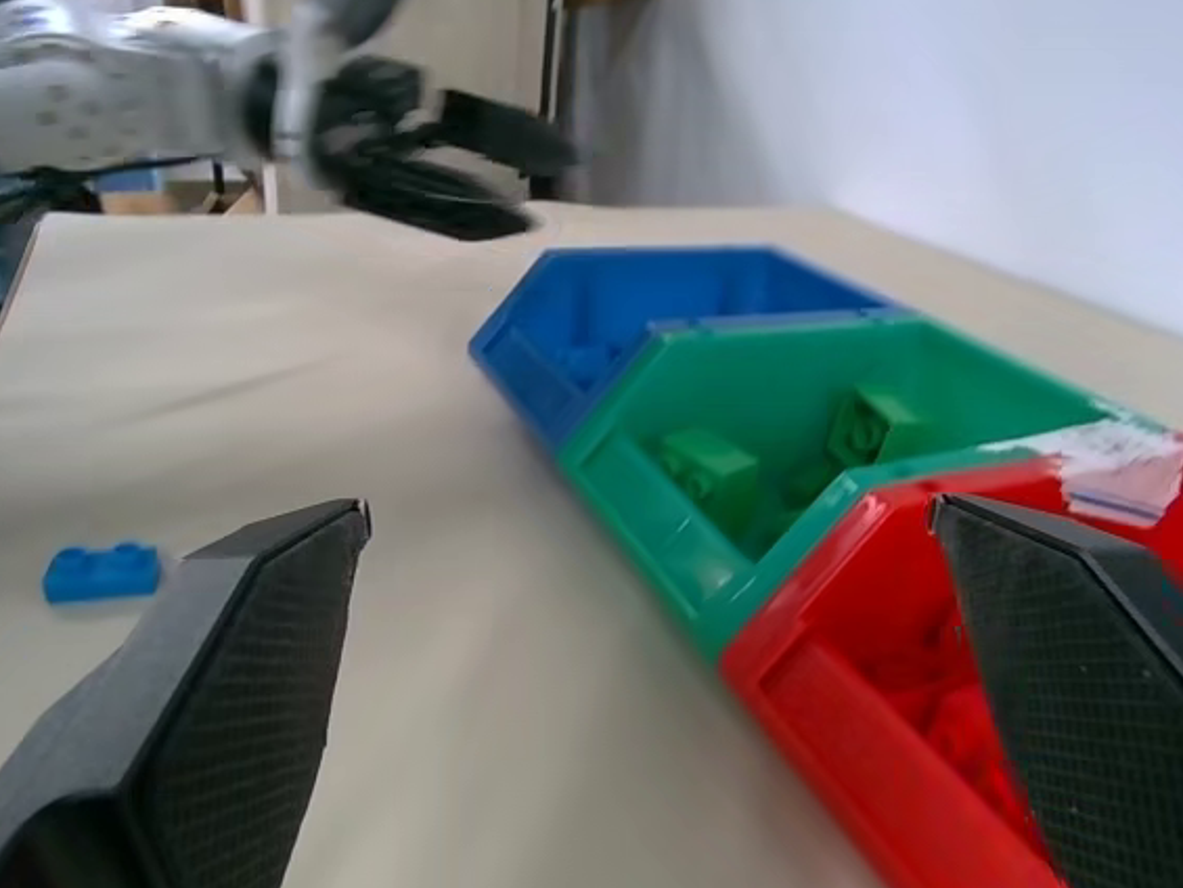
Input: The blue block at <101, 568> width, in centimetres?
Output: 1.7 centimetres
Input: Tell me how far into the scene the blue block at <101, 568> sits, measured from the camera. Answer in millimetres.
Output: 270 millimetres
